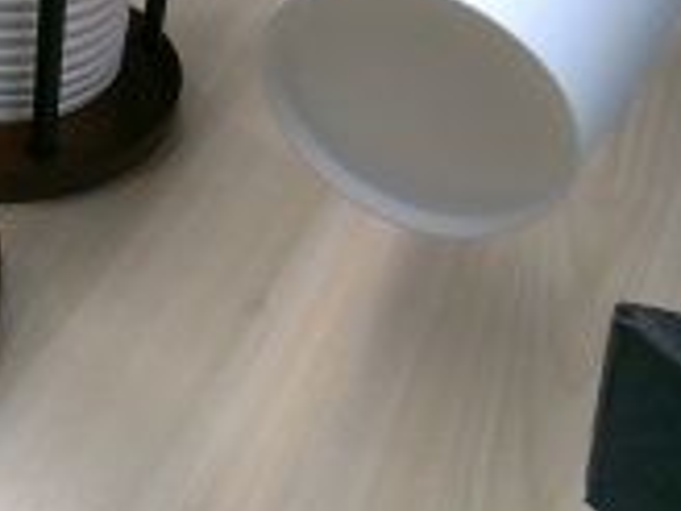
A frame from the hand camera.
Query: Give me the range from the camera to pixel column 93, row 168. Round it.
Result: The depth is 24 cm.
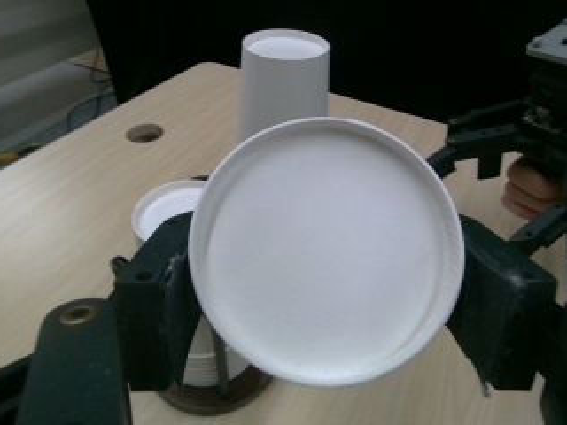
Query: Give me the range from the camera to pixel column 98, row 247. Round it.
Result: The depth is 37 cm.
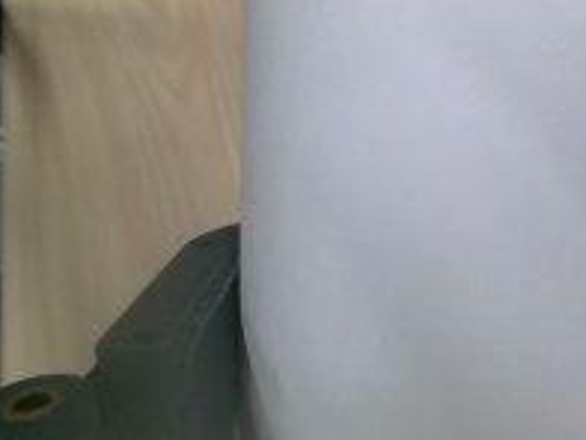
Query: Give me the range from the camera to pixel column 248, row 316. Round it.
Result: The depth is 7 cm.
